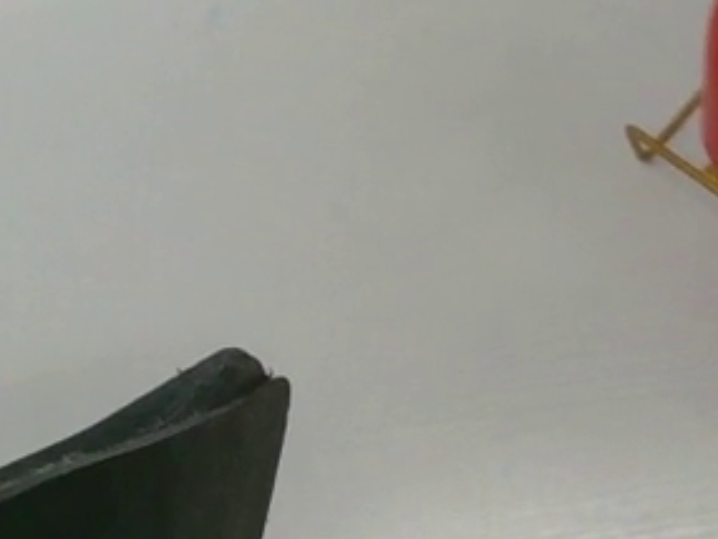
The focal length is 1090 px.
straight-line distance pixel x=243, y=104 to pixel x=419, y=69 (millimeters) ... 123
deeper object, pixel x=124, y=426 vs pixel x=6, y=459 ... pixel x=6, y=459
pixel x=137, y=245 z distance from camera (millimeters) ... 717
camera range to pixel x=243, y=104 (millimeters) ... 724
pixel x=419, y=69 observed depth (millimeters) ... 675
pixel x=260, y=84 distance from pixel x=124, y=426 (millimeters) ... 622
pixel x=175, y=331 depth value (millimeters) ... 683
